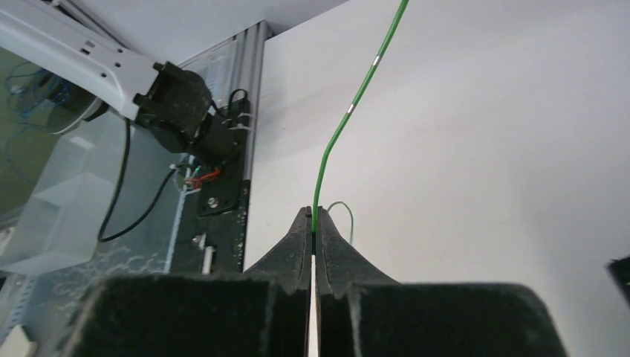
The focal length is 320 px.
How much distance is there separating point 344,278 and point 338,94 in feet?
1.298

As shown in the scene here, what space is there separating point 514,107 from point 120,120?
26.80 inches

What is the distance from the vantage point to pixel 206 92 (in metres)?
0.401

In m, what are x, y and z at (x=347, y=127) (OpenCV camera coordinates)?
(0.038, -0.065, 0.409)

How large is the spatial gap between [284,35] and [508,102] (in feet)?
1.317

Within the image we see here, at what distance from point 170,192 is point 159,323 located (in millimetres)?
529

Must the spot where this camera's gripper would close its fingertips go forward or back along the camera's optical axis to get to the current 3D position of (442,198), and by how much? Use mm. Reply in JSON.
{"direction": "forward", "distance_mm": 161}

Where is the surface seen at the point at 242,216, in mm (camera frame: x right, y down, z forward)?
(-97, 50, 416)

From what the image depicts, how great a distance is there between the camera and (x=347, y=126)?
409 millimetres

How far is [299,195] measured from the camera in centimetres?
39.2

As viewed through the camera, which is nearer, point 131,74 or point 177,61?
point 131,74

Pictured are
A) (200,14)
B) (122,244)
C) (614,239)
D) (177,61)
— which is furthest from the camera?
(177,61)

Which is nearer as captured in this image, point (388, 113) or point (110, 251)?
point (388, 113)

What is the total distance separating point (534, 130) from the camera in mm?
300

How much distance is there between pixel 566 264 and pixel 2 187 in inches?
40.23

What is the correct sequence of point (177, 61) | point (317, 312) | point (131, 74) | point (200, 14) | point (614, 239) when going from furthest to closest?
1. point (177, 61)
2. point (200, 14)
3. point (131, 74)
4. point (614, 239)
5. point (317, 312)

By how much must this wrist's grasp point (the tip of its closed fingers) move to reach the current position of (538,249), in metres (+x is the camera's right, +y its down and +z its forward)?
(0.180, 0.040, 0.106)

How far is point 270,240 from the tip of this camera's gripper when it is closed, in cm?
24.3

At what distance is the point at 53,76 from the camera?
0.650 metres

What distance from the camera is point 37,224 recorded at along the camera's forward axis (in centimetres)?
60.8

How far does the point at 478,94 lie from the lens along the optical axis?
0.345m

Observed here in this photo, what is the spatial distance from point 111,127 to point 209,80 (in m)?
0.224

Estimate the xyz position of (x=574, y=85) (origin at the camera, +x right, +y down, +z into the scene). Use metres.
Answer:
(0.245, -0.089, 0.302)

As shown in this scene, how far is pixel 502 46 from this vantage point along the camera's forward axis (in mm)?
359

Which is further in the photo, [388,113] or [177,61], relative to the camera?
[177,61]

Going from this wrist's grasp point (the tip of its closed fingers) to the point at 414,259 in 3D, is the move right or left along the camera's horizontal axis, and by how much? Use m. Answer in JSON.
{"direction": "right", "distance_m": 0.091}

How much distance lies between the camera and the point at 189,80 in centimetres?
38.4
